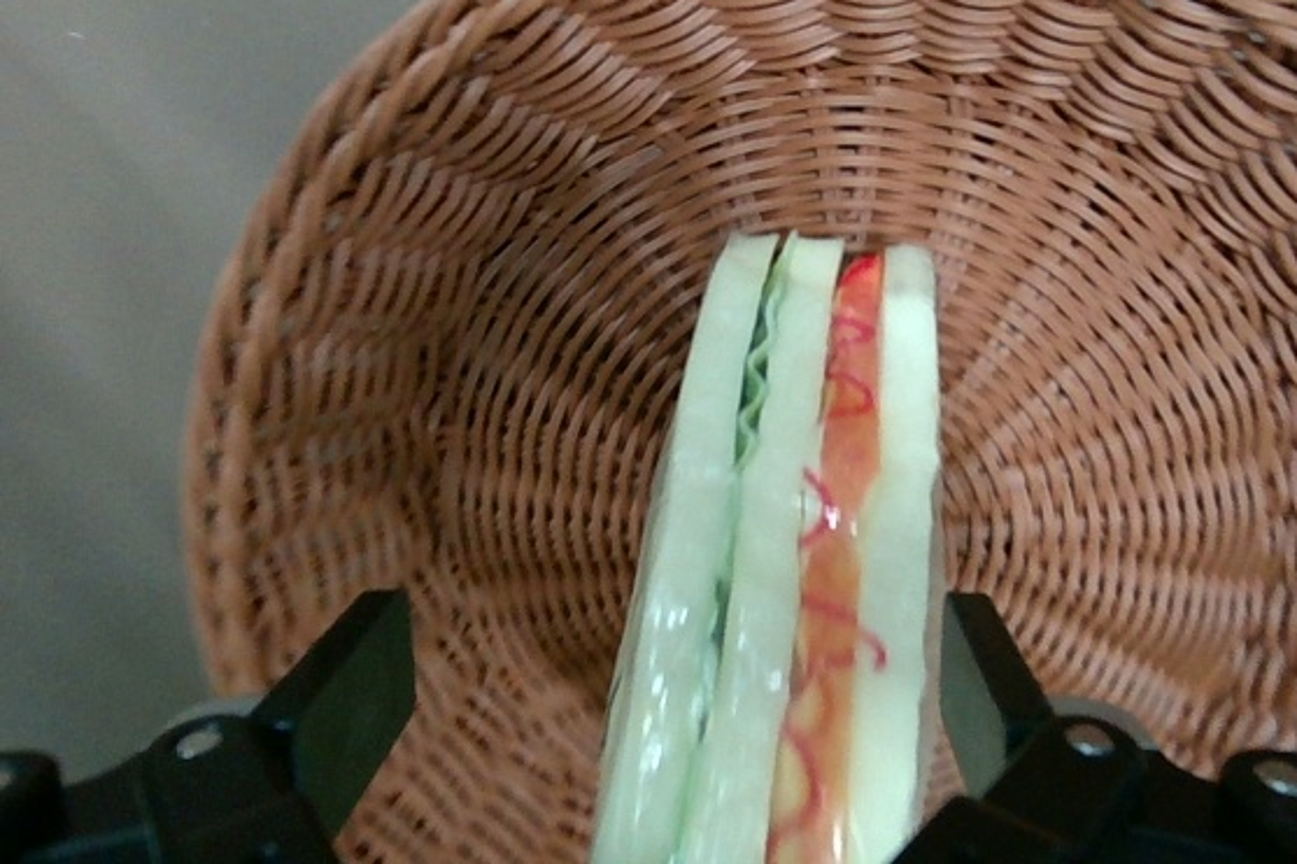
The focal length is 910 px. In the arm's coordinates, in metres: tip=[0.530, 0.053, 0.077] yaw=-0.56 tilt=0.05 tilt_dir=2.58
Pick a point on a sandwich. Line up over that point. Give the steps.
Sandwich: at (778, 562)
Where the gripper would land: (684, 606)
Error right in the image: about 0.017 m
Error up in the image: about 0.010 m
Image right, in the arm's axes = (cos(yaw), sin(yaw)) = (cos(-0.56), sin(-0.56)) = (0.847, -0.531)
Image up, in the arm's axes = (-sin(yaw), cos(yaw)) = (0.531, 0.847)
Move = error right * image right + error up * image up = 0.017 * (0.847, -0.531) + 0.010 * (0.531, 0.847) = (0.020, -0.001) m
New position = tip + move = (0.530, 0.053) + (0.020, -0.001) = (0.550, 0.052) m
Distance to move = sqrt(0.020^2 + (-0.001)^2) = 0.02002 m
Lined up already (within 0.02 m)? 0.02002 >= 0.02, so no
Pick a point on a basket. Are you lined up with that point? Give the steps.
Basket: at (466, 352)
Where the gripper would land: (684, 606)
Error right in the image: about -0.063 m
Error up in the image: about 0.033 m
Image right, in the arm's axes = (cos(yaw), sin(yaw)) = (cos(-0.56), sin(-0.56)) = (0.847, -0.531)
Image up, in the arm's axes = (-sin(yaw), cos(yaw)) = (0.531, 0.847)
Move = error right * image right + error up * image up = -0.063 * (0.847, -0.531) + 0.033 * (0.531, 0.847) = (-0.036, 0.061) m
New position = tip + move = (0.530, 0.053) + (-0.036, 0.061) = (0.494, 0.114) m
Distance to move = sqrt((-0.036)^2 + 0.061^2) = 0.071 m
Lined up (within 0.02 m)? 0.071 >= 0.02, so no
